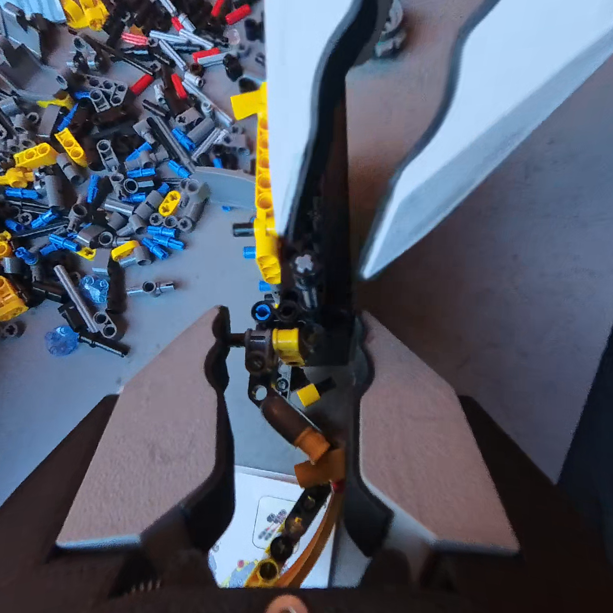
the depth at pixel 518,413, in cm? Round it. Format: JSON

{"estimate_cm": 19}

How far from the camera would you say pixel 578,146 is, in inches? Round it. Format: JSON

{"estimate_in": 9}

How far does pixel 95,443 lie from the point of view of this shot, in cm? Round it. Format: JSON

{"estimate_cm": 7}

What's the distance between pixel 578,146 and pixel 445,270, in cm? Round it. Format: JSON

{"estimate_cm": 11}

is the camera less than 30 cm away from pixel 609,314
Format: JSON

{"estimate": true}

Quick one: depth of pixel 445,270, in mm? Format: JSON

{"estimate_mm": 211}

